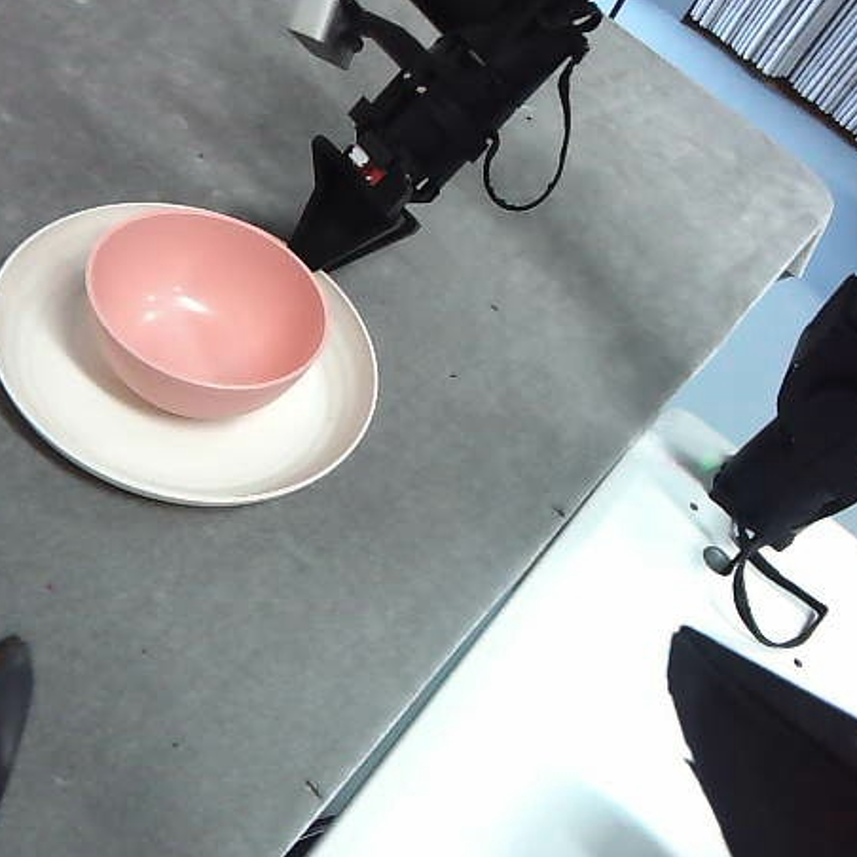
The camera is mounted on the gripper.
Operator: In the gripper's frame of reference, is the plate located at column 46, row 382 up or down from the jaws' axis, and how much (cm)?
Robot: The gripper's vertical error to the plate located at column 46, row 382, expressed in its own frame, is 4.6 centimetres down.
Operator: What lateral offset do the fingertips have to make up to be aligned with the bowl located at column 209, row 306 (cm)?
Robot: Relative to the jaws, the side-to-side position of the bowl located at column 209, row 306 is 8.2 centimetres left.
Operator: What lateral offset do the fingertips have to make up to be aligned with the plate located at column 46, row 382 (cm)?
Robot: Relative to the jaws, the side-to-side position of the plate located at column 46, row 382 is 15.1 centimetres left.
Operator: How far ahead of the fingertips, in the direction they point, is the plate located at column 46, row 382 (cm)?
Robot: The plate located at column 46, row 382 lies ahead of the gripper tips, along the gripper axis, by 30.2 centimetres.
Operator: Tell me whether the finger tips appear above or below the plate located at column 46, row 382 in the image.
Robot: In the image, the finger tips are below the plate located at column 46, row 382.
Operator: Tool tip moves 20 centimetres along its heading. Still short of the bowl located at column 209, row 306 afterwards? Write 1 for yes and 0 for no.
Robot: 1
